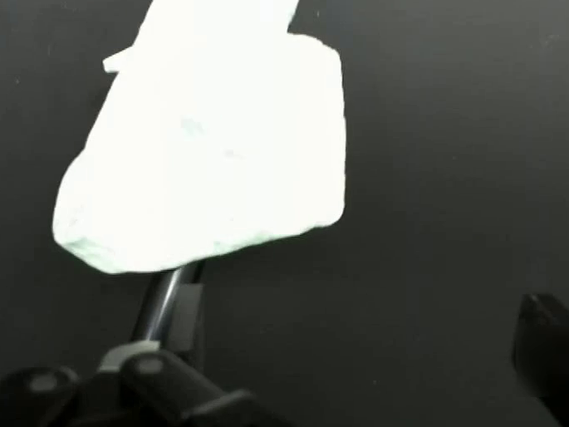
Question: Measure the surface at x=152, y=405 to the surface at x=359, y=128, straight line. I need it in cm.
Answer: I get 34.3 cm.

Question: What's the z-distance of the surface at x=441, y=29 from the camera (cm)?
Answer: The depth is 41.9 cm.

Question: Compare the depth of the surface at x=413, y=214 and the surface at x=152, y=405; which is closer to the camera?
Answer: The surface at x=152, y=405 sits closer.

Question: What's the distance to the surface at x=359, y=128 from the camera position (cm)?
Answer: Close to 42.5 cm.

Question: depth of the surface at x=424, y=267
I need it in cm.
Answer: It's about 45.7 cm away.

